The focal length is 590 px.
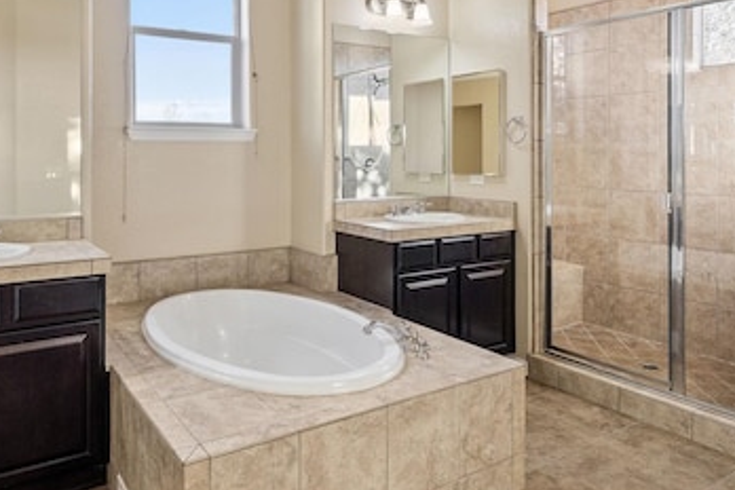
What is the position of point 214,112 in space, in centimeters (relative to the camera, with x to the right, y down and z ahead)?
(-92, -79, 336)

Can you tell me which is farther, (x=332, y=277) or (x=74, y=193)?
(x=332, y=277)

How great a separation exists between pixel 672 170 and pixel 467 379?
5.99ft

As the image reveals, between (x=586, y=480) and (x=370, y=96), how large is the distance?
230cm

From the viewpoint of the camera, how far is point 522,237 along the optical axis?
12.1 ft

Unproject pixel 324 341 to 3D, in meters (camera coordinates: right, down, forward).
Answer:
(-0.22, 0.45, 2.92)

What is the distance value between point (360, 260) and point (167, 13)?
1.79 metres

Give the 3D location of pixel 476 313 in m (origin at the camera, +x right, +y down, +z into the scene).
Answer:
(0.62, 0.38, 3.61)

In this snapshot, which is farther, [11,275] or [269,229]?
[269,229]

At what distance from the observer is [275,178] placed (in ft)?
11.9

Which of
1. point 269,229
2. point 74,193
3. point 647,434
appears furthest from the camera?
point 269,229

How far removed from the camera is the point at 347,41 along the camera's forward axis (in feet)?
11.3

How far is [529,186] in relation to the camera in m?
3.62

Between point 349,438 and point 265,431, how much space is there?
0.28 metres

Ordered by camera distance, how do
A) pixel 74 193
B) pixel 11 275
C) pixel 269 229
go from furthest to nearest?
pixel 269 229 > pixel 74 193 > pixel 11 275

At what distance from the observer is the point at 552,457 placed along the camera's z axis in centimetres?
281

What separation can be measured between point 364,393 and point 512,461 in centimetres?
74

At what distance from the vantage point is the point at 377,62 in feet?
11.9

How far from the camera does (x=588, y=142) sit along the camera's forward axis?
3.60m

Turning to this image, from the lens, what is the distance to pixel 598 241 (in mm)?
3760

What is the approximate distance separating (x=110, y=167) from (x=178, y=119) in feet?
1.57

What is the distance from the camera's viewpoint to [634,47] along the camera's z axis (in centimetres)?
326

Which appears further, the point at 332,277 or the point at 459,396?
the point at 332,277
